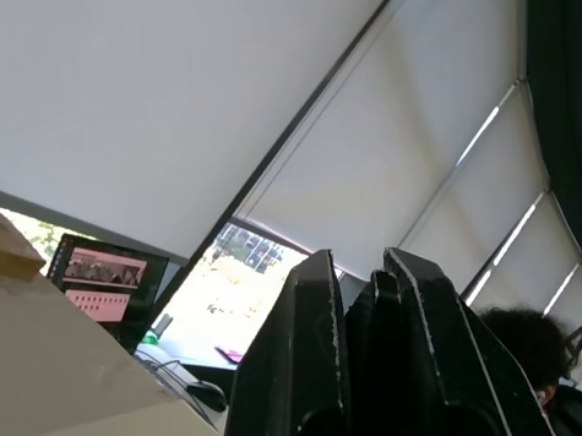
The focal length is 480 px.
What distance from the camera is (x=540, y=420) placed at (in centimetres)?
5.8

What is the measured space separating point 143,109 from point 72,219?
23.2 centimetres

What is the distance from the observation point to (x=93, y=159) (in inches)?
34.25

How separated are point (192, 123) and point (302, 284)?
945 millimetres

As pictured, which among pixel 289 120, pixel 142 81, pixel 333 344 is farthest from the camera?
pixel 289 120

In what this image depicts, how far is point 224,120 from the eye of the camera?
103.6 centimetres

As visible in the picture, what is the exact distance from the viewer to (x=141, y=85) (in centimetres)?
86.8

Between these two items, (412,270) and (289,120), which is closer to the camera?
(412,270)

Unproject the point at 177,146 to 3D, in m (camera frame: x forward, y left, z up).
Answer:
(0.979, 0.222, 0.141)

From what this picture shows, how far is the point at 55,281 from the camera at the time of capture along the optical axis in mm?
857

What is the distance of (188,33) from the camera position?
88.2cm

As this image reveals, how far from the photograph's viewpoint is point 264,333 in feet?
0.233

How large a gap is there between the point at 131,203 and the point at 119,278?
145mm

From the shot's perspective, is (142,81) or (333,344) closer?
(333,344)

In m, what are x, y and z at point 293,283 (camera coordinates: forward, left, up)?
(0.076, 0.000, -0.010)

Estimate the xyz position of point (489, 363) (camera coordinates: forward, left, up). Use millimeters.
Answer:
(62, -26, -19)

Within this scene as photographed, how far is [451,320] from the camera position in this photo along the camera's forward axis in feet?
0.222

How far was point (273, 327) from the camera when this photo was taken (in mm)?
70

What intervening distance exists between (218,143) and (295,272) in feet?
3.279

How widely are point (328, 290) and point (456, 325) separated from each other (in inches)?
0.75

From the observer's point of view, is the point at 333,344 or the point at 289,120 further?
the point at 289,120

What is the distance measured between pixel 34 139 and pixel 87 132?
0.084 m

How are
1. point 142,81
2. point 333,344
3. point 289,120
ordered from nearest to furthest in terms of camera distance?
point 333,344
point 142,81
point 289,120
